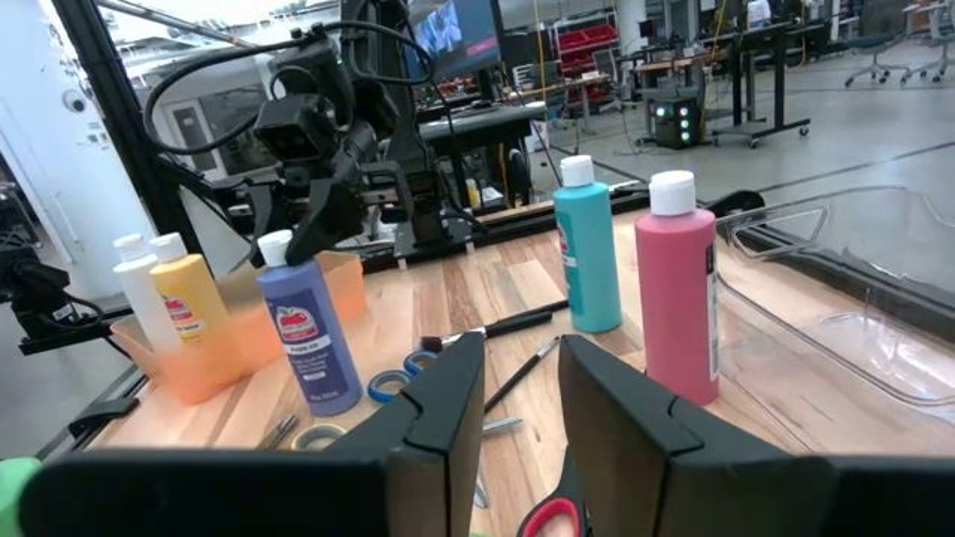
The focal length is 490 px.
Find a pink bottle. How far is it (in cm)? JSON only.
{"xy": [675, 288], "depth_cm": 30.9}
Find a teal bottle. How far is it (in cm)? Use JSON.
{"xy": [590, 246], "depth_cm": 42.6}
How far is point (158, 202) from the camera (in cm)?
67.9
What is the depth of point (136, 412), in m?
0.503
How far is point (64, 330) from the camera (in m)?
0.747
